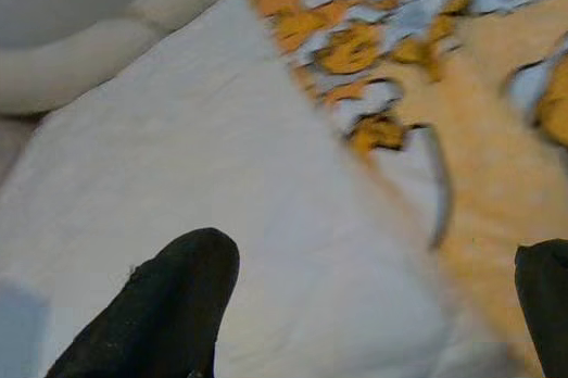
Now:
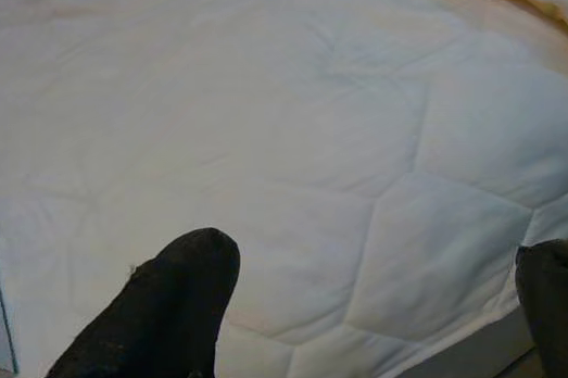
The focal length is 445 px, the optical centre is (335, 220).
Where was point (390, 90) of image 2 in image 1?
[293, 272]
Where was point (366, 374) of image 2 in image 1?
out of view
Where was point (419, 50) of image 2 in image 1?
[328, 238]
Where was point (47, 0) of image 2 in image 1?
[147, 117]
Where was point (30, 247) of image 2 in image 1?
[59, 339]
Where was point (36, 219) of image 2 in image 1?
[69, 317]
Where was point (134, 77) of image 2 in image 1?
[161, 208]
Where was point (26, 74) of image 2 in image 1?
[111, 185]
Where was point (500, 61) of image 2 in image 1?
[377, 264]
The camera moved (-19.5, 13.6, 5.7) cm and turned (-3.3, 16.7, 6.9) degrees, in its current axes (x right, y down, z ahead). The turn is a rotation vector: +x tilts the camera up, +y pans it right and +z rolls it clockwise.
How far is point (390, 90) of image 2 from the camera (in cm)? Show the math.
Match in image 1: (293, 272)
Lens distortion: small
Corrected for the turn = (293, 272) rotated by (3.3, -16.7, -6.9) degrees = (161, 262)
Parallax in x = 161 − 390 = -229 px
Pixels from centre = 161 − 335 = -174 px
Depth = (focal length × move right − pixels from centre × move ahead) / parallax = (445 × (-19.5) − (-174) × 5.7) / (-229) = (-8677.5 − (-991.8)) / (-229) = -7685.7 / (-229) = 33.6 cm
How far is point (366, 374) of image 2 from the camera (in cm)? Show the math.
Match in image 1: out of view, so can't triangulate
Depth ≈ 30.0 cm
